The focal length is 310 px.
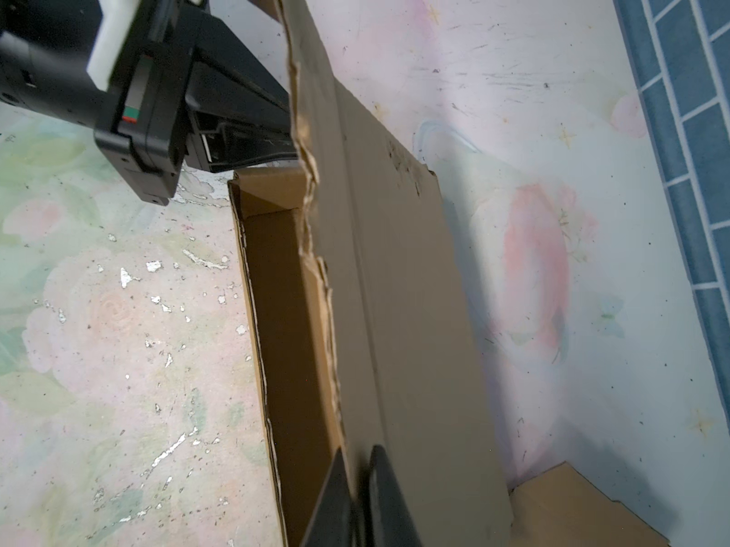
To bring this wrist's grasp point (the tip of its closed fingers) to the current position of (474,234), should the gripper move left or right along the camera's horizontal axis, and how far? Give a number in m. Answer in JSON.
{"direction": "right", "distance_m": 0.118}

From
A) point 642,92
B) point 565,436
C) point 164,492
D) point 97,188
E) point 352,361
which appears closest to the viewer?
point 352,361

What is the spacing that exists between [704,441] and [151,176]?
0.55 m

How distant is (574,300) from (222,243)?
363mm

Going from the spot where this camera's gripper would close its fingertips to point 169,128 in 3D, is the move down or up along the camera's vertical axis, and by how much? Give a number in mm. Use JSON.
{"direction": "up", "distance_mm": 112}

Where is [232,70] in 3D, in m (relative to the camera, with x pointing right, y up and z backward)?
(-0.064, 0.091, -0.151)

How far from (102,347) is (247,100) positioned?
23.2cm

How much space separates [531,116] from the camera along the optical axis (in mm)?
365

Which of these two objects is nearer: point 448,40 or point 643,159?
point 448,40

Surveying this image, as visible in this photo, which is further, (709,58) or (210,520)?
(709,58)

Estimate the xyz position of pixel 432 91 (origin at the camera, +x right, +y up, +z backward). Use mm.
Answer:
(74, 185, -347)

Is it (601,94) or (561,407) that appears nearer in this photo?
(561,407)

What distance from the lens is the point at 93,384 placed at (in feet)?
0.80

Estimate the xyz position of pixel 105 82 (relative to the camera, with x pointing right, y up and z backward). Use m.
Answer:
(-0.108, 0.074, -0.128)

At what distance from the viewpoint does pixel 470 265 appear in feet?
1.05

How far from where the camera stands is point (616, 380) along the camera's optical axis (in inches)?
13.07

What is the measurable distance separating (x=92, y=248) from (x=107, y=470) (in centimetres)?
17.2

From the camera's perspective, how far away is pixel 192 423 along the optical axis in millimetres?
252

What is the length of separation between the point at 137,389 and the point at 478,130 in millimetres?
407

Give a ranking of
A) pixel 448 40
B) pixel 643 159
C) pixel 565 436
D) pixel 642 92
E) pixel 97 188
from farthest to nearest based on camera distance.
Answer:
1. pixel 642 92
2. pixel 643 159
3. pixel 448 40
4. pixel 565 436
5. pixel 97 188

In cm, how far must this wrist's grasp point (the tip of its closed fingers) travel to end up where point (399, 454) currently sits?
2.9

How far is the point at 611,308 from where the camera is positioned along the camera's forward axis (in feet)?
1.13

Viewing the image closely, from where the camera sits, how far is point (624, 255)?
1.177 feet

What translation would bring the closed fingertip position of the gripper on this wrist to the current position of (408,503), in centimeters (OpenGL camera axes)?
(2.0, -2.8, -2.3)

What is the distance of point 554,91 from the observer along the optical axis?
14.85 inches

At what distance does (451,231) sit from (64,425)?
0.38 m

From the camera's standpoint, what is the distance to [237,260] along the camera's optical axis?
0.916ft
